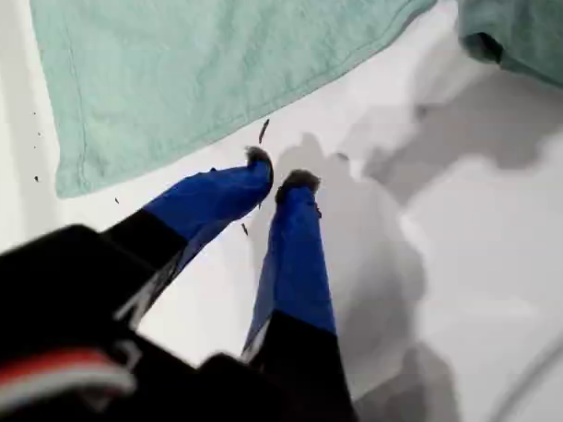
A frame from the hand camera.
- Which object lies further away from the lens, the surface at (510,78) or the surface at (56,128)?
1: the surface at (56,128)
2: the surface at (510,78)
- 1
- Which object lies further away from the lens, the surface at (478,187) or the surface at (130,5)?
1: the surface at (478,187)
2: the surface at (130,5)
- 2
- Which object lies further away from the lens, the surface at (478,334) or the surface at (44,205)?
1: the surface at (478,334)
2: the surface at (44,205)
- 2
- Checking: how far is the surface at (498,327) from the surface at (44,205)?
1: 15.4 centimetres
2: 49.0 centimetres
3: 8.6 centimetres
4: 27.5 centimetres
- 4
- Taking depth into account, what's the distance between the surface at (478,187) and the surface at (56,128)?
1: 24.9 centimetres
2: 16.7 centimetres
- 1
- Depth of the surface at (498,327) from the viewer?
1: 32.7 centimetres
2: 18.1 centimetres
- 2
